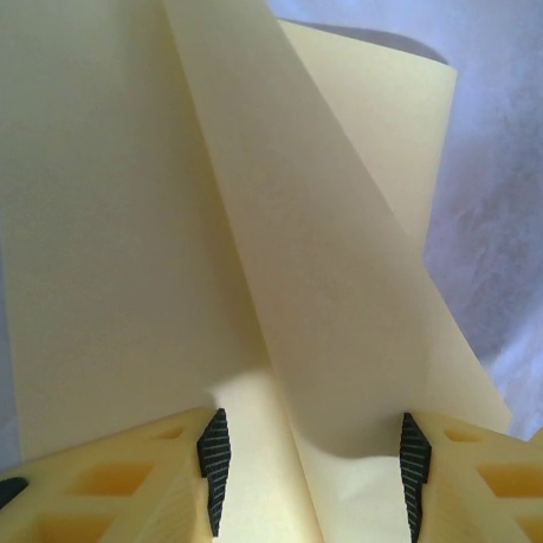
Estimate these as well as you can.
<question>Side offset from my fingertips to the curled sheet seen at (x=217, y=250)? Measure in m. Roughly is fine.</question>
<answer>left by 0.02 m</answer>
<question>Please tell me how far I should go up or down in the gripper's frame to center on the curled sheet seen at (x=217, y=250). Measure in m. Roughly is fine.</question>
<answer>up by 0.04 m</answer>
